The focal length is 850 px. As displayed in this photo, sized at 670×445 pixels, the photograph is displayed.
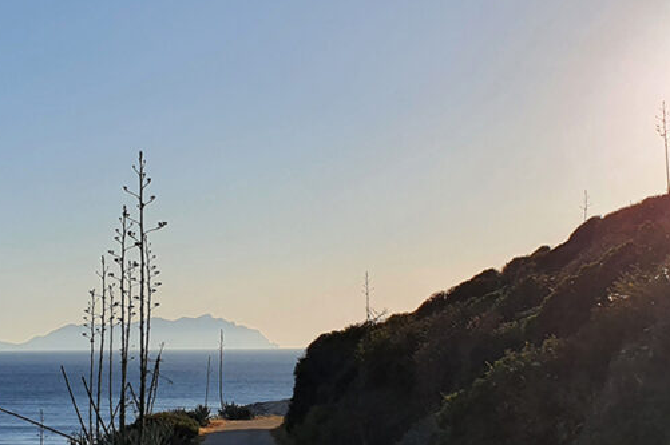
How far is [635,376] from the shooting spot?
791 cm

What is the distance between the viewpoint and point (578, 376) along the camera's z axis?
9.28m

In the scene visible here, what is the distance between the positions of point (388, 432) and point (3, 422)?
209 ft

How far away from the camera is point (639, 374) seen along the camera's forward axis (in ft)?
25.9

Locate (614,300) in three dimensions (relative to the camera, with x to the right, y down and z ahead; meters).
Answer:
(3.22, 0.93, 10.32)

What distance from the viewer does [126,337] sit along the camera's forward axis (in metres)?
20.7

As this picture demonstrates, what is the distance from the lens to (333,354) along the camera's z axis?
32042 mm

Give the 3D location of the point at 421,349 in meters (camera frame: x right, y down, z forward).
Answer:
(1.88, 2.81, 18.86)

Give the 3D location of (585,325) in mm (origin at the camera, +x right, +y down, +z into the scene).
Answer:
(3103, 1316, 11020)

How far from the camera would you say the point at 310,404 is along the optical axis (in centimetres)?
3125

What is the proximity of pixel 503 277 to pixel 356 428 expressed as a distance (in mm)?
11638

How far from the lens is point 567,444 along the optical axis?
838cm

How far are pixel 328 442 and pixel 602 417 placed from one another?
13.7 m

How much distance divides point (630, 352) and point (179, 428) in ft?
76.4

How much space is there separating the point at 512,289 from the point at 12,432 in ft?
171

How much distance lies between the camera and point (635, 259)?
13.8 metres

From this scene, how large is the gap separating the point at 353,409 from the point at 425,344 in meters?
3.12

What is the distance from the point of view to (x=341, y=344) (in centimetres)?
3259
